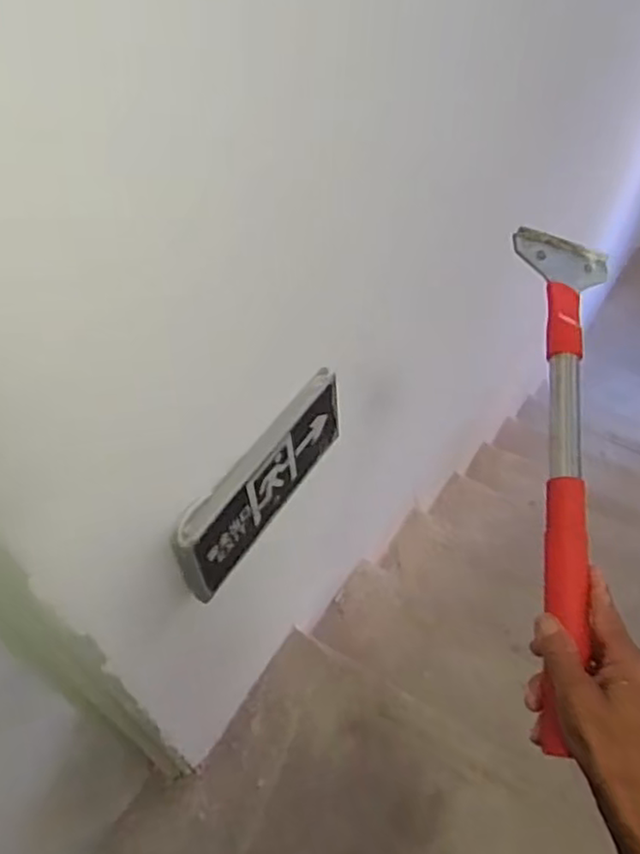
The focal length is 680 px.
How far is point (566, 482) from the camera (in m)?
0.452
